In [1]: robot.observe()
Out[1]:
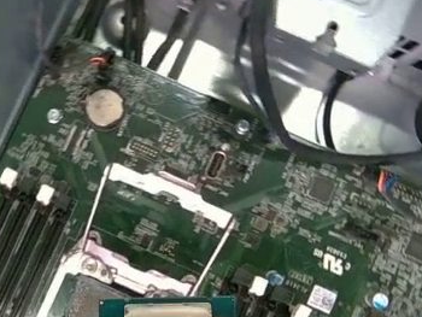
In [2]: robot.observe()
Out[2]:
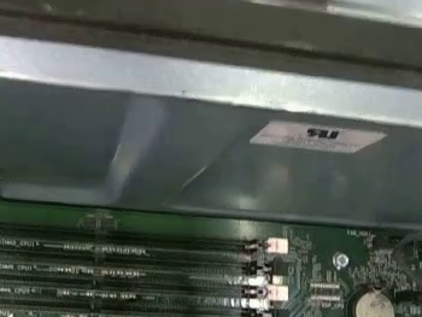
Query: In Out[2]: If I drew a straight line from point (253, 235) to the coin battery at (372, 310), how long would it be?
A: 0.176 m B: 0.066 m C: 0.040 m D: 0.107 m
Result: B
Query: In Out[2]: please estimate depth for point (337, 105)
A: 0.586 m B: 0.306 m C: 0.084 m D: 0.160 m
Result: C
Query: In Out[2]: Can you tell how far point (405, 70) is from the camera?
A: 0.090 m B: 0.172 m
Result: A
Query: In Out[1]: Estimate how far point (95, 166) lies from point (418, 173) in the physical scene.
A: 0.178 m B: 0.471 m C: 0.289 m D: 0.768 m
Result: A
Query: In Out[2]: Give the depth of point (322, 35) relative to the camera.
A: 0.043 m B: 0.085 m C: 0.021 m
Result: B
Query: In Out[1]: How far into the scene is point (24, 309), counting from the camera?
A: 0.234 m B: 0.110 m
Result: A
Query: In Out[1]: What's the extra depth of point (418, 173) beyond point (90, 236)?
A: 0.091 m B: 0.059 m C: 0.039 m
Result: C
